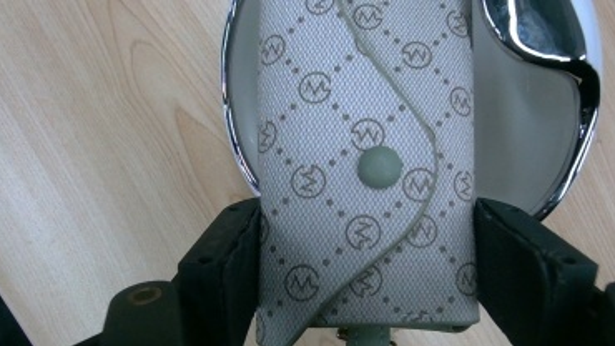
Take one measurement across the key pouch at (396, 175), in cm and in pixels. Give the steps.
Actual size ≈ 4.8 cm
Endpoints: (260, 175), (472, 175)
Apparent size = 472 − 260 = 212 px
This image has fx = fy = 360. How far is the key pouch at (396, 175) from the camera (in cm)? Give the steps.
Distance = focal length × actual size ÷ apparent size = 360 × 4.8 ÷ 212 = 8.2 cm
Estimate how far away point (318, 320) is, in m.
0.08
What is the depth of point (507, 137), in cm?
14.0
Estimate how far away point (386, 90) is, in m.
0.08
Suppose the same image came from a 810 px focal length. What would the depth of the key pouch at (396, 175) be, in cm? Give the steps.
Distance = focal length × actual size ÷ apparent size = 810 × 4.8 ÷ 212 = 18.3 cm
